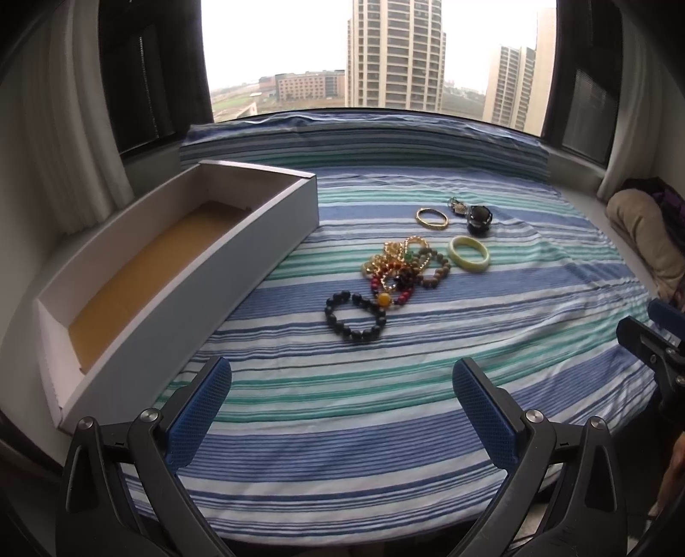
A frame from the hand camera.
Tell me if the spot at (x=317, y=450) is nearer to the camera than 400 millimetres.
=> Yes.
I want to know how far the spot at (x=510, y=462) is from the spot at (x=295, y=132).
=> About 733 millimetres.
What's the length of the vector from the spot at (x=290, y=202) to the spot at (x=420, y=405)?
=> About 321 millimetres.
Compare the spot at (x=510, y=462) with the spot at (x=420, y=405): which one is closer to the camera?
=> The spot at (x=510, y=462).
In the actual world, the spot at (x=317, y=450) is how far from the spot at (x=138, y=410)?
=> About 216 millimetres.
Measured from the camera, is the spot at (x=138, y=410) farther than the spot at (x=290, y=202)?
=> No.
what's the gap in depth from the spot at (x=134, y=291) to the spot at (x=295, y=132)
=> About 247 millimetres.
